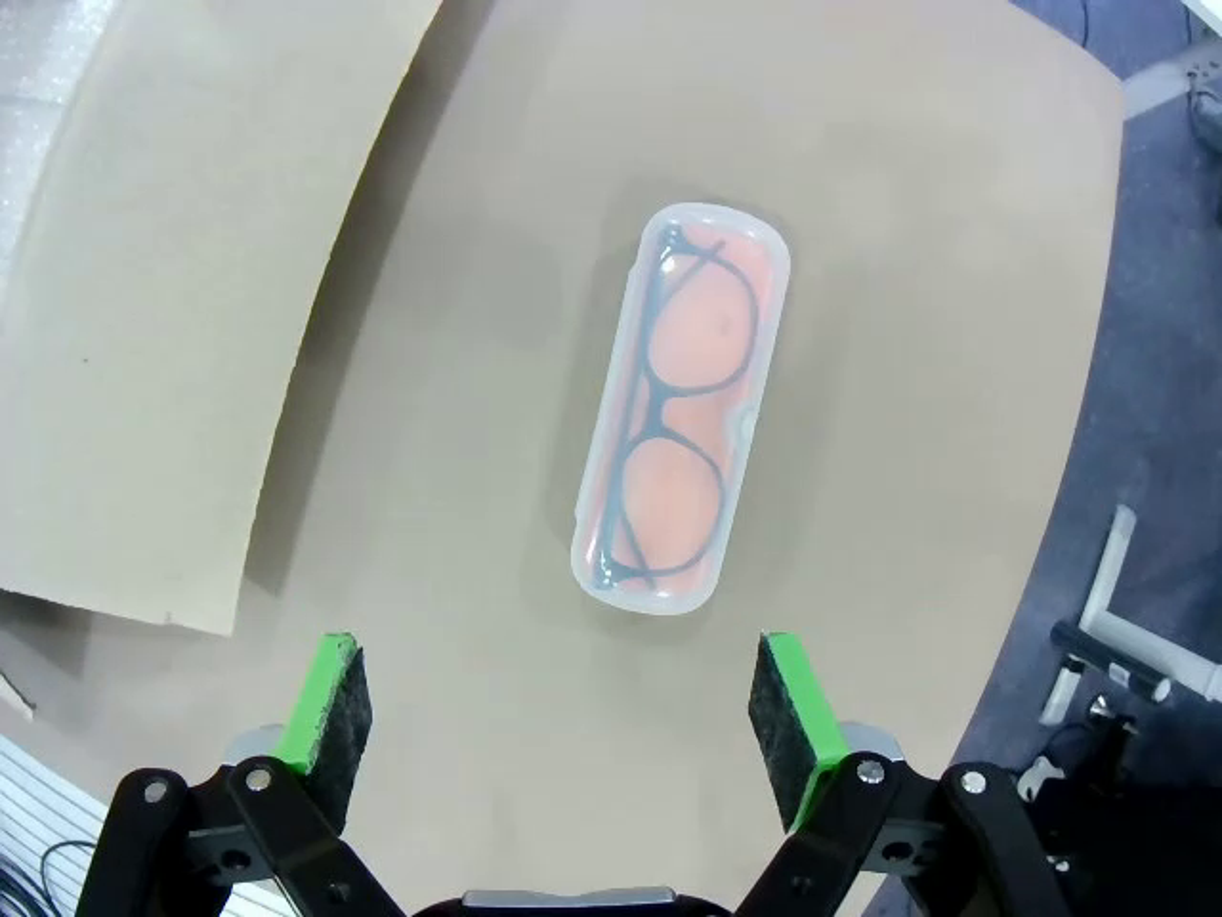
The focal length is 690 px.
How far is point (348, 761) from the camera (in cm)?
11.2
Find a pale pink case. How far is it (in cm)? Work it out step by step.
Position in the image: (686, 409)
Edge pixels: (633, 610), (725, 207)
Size in pixels = √((725 - 633)² + (610 - 207)²) = 413 px
Physical size ≈ 17.5 cm
Distance from the camera = focal length · physical size / size in pixels = 690 · 17.5 / 413 = 29.2 cm
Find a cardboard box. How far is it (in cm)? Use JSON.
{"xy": [174, 287], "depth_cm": 21.3}
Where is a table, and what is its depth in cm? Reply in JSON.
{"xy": [917, 268], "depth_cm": 28.1}
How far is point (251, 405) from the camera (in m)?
0.239
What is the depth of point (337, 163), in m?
0.230
